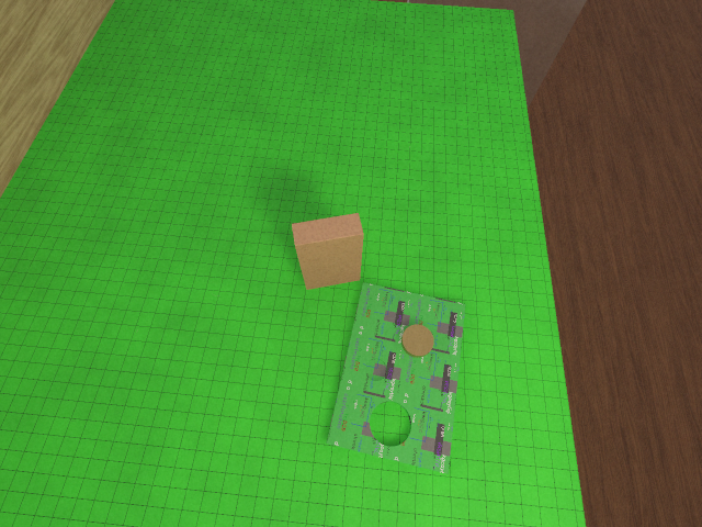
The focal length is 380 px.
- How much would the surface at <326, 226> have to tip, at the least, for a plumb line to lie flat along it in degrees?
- about 90°
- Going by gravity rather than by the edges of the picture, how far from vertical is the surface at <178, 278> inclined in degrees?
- about 90°
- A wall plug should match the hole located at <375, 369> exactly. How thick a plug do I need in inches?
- about 1.0 inches
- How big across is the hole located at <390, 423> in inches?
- about 1.7 inches
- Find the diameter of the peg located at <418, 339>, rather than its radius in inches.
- about 1.4 inches
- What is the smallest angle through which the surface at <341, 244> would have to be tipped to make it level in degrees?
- about 90°
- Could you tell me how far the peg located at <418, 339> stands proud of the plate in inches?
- about 0.4 inches
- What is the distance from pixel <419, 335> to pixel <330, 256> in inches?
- about 5.3 inches
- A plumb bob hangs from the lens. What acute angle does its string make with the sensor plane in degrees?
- about 65°
